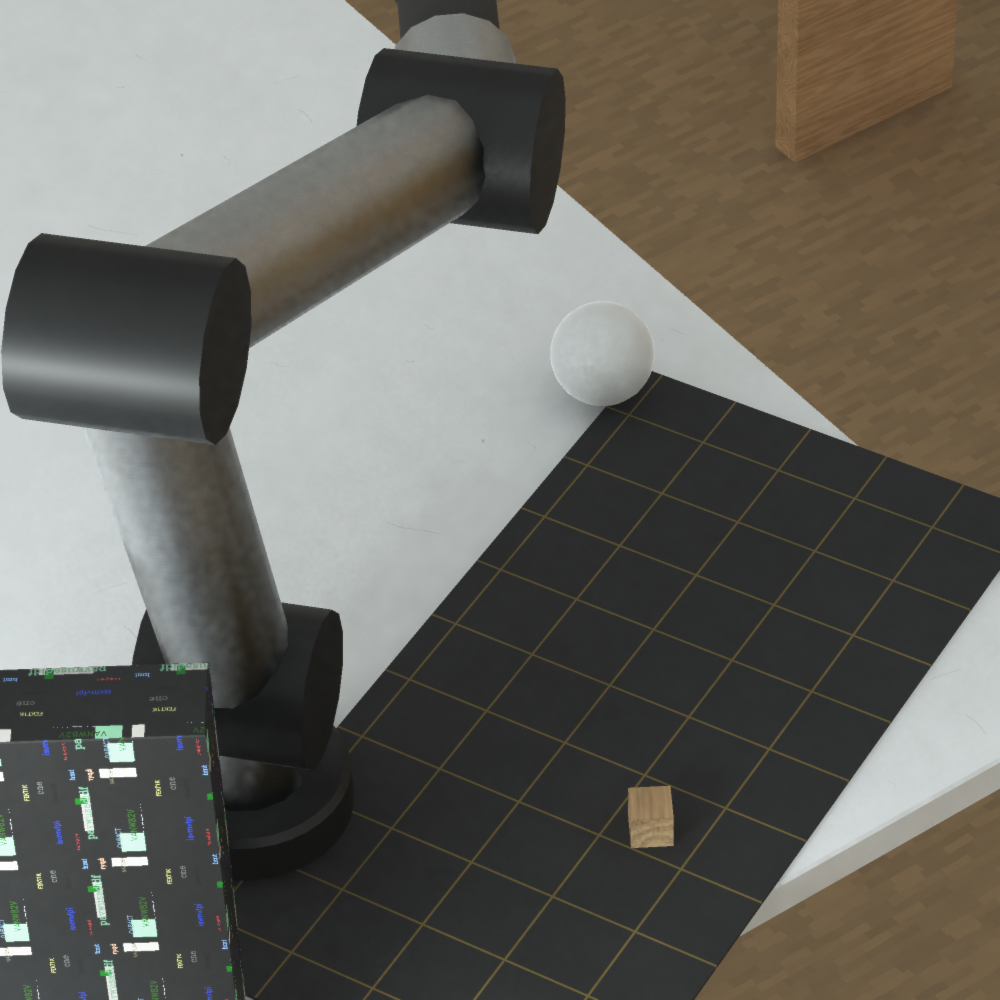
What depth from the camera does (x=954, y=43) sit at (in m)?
4.37

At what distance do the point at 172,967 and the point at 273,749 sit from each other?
0.605 feet

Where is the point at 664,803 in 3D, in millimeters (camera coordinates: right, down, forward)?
(94, 174, 2426)

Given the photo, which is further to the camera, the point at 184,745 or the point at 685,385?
the point at 685,385

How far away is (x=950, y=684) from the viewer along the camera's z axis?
2.53 meters

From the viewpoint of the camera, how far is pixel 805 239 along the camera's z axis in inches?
167.05

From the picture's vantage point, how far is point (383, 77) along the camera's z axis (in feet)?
7.65

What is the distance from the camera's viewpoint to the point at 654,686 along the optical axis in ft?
8.29

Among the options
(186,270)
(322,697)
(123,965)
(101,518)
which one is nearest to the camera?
(186,270)

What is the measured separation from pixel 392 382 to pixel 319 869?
423 millimetres

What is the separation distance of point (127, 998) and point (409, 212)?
0.44 metres

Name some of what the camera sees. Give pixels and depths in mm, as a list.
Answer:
- ball (602, 353): 2664 mm

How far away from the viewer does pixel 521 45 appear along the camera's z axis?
176.76 inches

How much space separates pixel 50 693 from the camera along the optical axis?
83.37 inches

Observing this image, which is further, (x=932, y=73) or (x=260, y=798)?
(x=932, y=73)

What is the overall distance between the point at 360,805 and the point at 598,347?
368 millimetres

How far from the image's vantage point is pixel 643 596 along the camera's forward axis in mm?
2584

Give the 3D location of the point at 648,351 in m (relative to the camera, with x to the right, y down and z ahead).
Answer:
(0.094, -0.094, 2.681)
